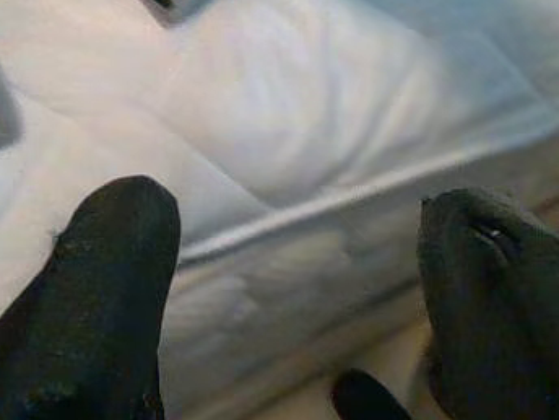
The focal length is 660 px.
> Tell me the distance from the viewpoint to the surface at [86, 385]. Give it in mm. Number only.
62
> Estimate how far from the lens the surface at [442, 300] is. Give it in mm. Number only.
92
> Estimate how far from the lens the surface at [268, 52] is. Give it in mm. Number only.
315
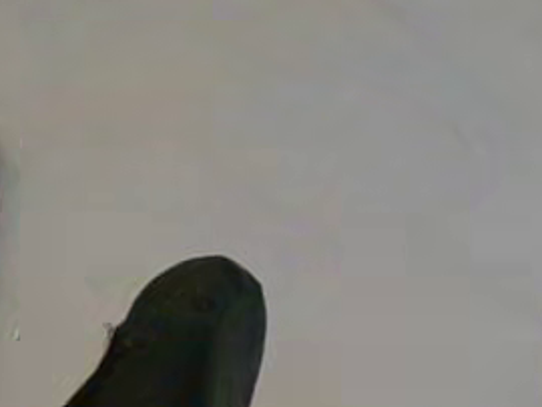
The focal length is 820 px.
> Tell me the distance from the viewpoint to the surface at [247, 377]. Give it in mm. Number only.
92
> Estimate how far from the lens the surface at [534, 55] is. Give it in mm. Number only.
461
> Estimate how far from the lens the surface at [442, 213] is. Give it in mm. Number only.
362
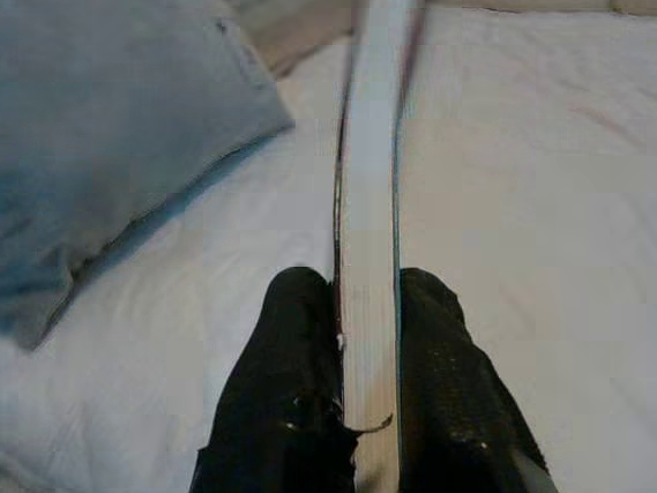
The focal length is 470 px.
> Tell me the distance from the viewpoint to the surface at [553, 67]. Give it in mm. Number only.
697
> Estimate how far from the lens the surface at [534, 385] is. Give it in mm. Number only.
296
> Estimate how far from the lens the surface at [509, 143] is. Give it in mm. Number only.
525
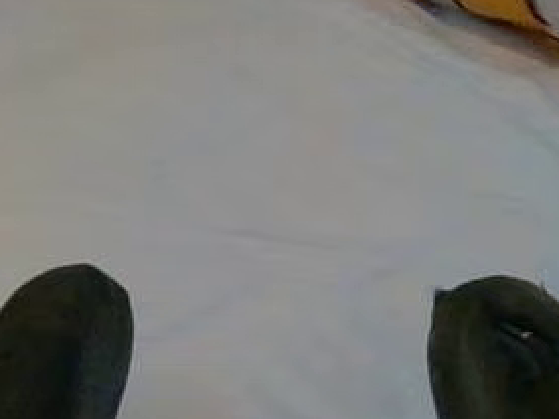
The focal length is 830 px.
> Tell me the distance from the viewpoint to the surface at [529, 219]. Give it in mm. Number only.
368
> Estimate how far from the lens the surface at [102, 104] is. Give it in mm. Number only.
439
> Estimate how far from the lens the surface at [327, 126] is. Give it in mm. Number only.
423
